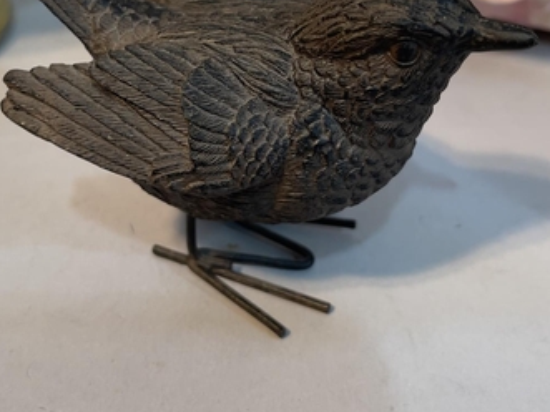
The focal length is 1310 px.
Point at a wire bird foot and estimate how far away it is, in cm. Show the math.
Pixel: (226, 259)
Opposite edges: (153, 251), (331, 304)
Size in pixels = sqrt((331 - 153)**2 + (304 - 251)**2) = 186 px
Real size ~ 4.3 cm
Depth = focal length * real size / size in pixels = 1310 * 4.3 / 186 = 30.3 cm
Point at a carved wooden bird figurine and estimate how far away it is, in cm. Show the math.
Pixel: (241, 88)
Opposite edges: (7, 73), (530, 44)
Size in pixels = sqrt((530 - 7)**2 + (73 - 44)**2) = 524 px
Real size ~ 10.7 cm
Depth = focal length * real size / size in pixels = 1310 * 10.7 / 524 = 26.7 cm
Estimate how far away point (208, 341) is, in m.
0.290
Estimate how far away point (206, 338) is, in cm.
29.1
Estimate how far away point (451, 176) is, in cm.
33.6
